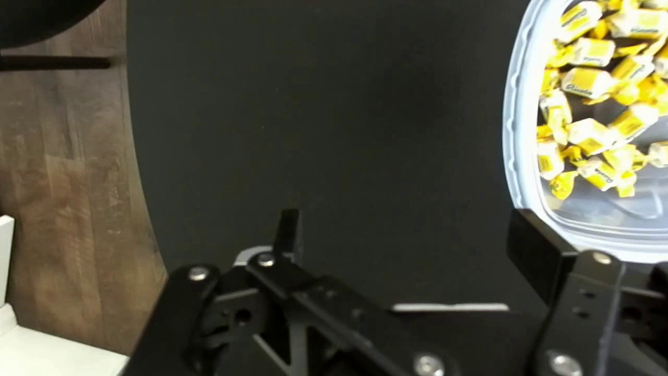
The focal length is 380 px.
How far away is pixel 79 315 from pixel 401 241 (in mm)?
1777

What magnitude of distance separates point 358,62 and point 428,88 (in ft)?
0.170

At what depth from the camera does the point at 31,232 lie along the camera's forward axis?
1483 mm

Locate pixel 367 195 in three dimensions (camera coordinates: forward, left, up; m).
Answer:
(0.302, -0.025, -0.005)

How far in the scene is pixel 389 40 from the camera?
0.259m

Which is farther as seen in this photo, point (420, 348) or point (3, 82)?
point (3, 82)

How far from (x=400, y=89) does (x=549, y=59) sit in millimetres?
92

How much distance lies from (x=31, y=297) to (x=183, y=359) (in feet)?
6.687

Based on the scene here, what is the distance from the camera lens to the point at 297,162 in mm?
303

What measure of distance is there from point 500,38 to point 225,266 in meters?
0.288

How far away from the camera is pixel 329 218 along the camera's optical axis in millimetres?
315

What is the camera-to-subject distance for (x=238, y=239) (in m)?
0.340

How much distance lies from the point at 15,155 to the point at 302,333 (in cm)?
171.2

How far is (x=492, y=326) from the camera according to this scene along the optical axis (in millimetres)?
90

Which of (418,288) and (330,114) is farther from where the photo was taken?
(418,288)

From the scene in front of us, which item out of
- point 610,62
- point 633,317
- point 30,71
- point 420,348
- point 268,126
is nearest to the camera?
point 420,348

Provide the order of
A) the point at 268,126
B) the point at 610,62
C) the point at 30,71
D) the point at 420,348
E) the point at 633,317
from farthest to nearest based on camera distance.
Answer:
the point at 30,71
the point at 268,126
the point at 610,62
the point at 633,317
the point at 420,348

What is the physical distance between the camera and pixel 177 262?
36.5cm

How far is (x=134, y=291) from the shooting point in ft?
4.861

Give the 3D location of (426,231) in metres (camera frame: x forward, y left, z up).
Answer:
(0.303, -0.072, -0.034)

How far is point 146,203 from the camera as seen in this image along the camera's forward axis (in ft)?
1.147

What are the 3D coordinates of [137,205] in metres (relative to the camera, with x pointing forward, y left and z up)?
(1.334, 0.691, -0.057)

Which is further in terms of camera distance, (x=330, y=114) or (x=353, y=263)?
(x=353, y=263)
